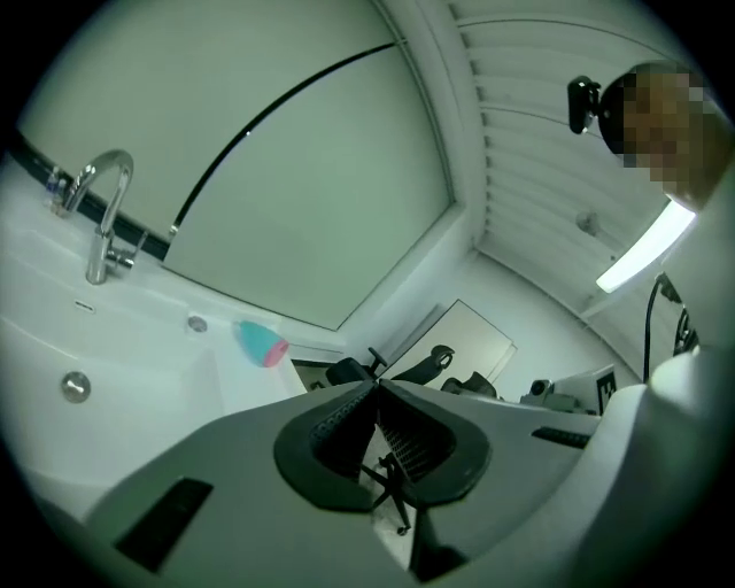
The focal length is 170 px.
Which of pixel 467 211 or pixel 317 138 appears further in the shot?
pixel 467 211

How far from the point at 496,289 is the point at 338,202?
8.009 feet

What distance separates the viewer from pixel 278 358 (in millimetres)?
449

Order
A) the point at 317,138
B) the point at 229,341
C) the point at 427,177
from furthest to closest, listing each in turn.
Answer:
1. the point at 427,177
2. the point at 317,138
3. the point at 229,341

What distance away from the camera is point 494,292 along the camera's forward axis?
227.0 centimetres

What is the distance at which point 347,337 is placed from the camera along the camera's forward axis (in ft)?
6.443

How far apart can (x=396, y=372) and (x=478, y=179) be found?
242.4 centimetres

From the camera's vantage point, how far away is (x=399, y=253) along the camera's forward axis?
1.872 meters

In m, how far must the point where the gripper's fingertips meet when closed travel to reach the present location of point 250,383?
0.419

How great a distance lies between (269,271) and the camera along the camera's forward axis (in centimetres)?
111.3

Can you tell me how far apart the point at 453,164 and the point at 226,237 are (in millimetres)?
2027

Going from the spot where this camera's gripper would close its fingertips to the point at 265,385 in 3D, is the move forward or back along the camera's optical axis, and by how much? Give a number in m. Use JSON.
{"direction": "forward", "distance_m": 0.261}

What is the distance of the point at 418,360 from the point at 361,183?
1.932 meters

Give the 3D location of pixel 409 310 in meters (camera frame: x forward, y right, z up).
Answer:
(2.447, 0.515, -0.237)

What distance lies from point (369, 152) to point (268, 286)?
1.215 meters

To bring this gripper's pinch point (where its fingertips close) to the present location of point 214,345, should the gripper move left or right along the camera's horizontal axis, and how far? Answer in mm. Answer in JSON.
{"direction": "left", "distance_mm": 410}

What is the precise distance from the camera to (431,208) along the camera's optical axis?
69.15 inches

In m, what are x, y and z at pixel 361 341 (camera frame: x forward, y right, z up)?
(2.118, -0.153, -0.595)

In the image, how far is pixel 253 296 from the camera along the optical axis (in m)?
1.133

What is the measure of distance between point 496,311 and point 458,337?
2.551 feet

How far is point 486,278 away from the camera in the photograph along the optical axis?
2.387 metres

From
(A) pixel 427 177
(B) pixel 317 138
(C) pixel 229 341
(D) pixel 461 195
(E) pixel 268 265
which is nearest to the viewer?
(C) pixel 229 341

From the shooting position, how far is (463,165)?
1.353 meters

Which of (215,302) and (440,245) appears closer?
(215,302)

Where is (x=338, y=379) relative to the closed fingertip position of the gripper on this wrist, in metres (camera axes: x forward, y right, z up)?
(1.122, -0.277, -0.600)

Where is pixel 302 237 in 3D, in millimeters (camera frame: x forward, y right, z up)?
(1130, -495, 399)

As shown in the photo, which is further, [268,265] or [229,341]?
[268,265]
